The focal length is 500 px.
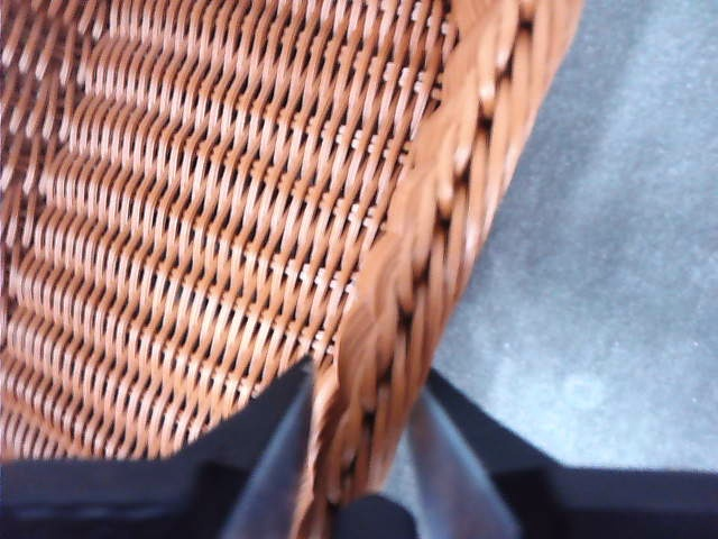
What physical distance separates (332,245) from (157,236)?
6.8 centimetres

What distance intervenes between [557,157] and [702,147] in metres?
0.04

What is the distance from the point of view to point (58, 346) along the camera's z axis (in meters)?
0.20

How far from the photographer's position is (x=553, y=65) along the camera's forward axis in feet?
0.32

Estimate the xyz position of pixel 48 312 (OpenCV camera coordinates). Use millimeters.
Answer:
(-126, 18, 200)

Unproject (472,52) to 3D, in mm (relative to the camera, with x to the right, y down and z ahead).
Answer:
(21, -43, 101)

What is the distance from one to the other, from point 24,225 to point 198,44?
0.10m

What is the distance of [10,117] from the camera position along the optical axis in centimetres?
19.5

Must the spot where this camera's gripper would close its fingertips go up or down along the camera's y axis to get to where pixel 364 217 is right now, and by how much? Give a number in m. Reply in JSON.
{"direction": "up", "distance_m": 0.042}

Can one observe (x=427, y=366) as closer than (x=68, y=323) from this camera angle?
Yes

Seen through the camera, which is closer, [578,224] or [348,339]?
[348,339]

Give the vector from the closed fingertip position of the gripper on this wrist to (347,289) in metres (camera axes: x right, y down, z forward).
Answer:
(-0.007, -0.019, 0.031)

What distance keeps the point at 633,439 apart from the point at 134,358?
0.17 meters

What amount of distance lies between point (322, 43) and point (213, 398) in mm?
127

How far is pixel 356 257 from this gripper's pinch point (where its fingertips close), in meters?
0.04

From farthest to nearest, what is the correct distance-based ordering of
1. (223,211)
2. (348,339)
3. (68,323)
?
(68,323)
(223,211)
(348,339)

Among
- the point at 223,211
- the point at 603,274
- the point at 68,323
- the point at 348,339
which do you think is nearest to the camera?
the point at 348,339

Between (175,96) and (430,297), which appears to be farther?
(175,96)

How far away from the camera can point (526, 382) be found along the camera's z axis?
0.517ft

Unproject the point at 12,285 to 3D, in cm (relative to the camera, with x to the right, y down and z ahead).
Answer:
(-14.3, 0.7, 20.4)

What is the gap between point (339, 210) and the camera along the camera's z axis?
0.17 metres

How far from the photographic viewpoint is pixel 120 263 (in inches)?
7.52

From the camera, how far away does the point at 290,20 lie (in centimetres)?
17.4

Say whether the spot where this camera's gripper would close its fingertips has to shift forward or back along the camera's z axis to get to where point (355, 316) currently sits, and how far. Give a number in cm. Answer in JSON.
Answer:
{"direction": "back", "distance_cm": 3.4}

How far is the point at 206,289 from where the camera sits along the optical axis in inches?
7.07

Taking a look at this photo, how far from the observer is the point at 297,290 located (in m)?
0.17

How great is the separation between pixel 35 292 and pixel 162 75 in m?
0.10
